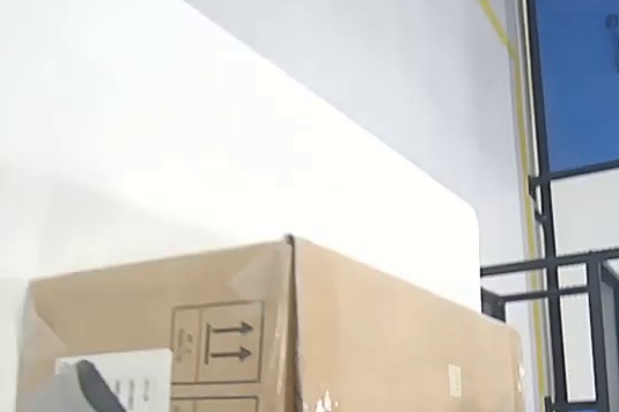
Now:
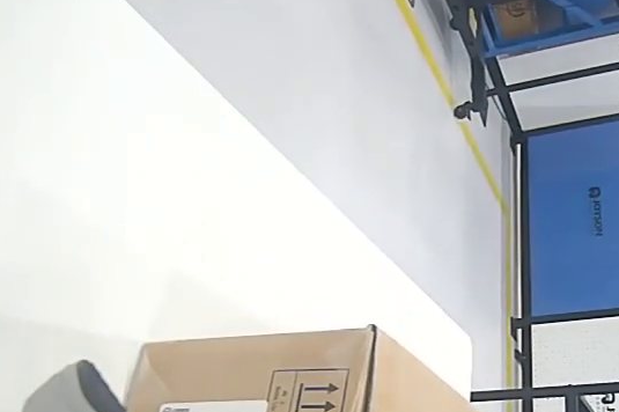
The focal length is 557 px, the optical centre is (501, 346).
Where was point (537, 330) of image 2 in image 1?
[557, 187]
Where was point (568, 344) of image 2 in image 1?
[591, 199]
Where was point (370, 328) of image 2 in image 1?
[286, 240]
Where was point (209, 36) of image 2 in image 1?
out of view
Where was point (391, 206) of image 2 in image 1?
[379, 61]
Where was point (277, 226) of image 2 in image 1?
[193, 103]
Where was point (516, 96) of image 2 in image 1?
out of view
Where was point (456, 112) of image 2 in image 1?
out of view
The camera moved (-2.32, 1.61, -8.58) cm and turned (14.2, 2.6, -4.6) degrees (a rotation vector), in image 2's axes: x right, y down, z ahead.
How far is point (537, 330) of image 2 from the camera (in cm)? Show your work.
In image 1: (557, 187)
Lens distortion: small
With the camera's turn undone = (557, 187) rotated by (-14.2, -2.6, 4.6) degrees = (536, 333)
Disparity in y = 333 - 330 = 3 px, too small to triangulate
Depth by eye ≈ 350.2 cm
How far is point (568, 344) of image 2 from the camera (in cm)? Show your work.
In image 1: (591, 199)
Lens distortion: small
With the camera's turn undone = (591, 199) rotated by (-14.2, -2.6, 4.6) degrees = (568, 347)
Disparity in y = 347 - 344 = 3 px, too small to triangulate
Depth by eye ≈ 341.3 cm
